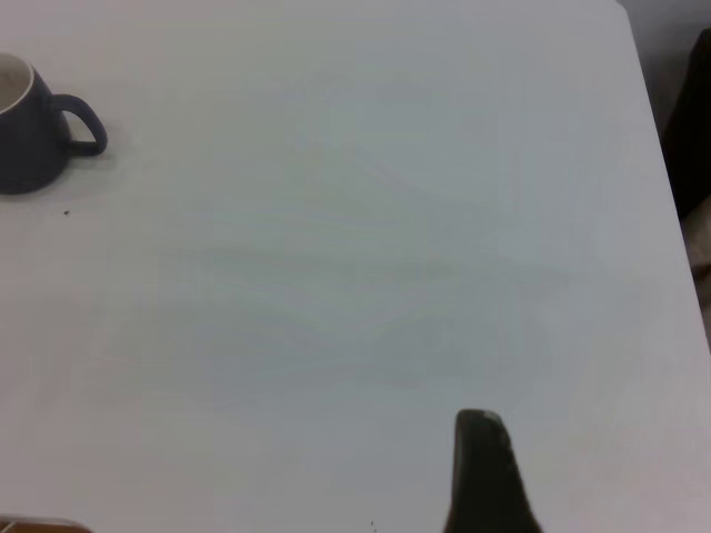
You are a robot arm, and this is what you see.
How far is pixel 539,46 from where the picture was taken, in m?
Answer: 0.652 m
Measure how far pixel 167,365 and pixel 423,58 are from each other. Report lengths in m.
Answer: 0.371 m
Pixel 621,300 vs pixel 700,495, which is nearer the lens?
Answer: Pixel 700,495
Depth of pixel 423,58 from the viewer, in m?
Answer: 0.642 m
